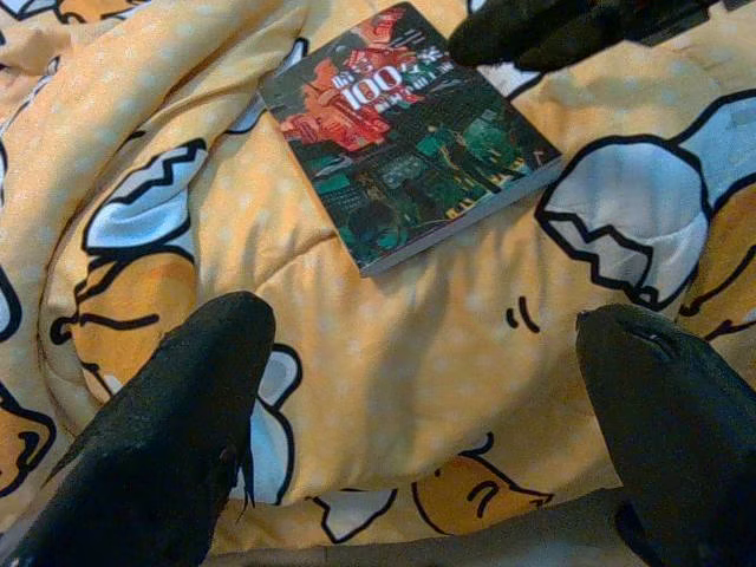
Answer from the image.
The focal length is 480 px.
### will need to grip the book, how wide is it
140 millimeters

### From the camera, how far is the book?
326 millimeters

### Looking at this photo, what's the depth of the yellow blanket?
354 millimeters

